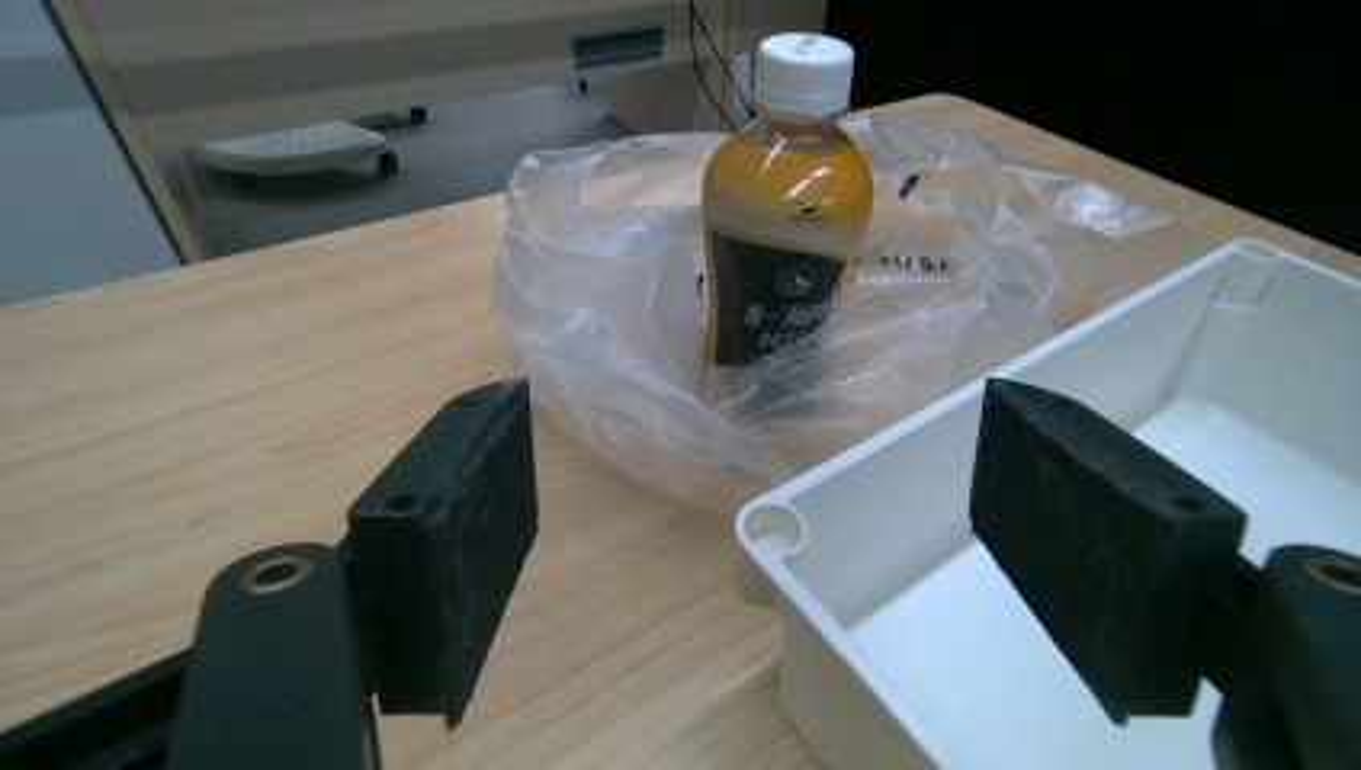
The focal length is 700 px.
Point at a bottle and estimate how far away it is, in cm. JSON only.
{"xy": [788, 171], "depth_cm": 21.9}
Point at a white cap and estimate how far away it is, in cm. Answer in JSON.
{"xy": [807, 59], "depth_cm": 20.5}
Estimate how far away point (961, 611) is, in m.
0.255
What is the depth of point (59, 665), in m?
0.232
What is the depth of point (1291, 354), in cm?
30.8
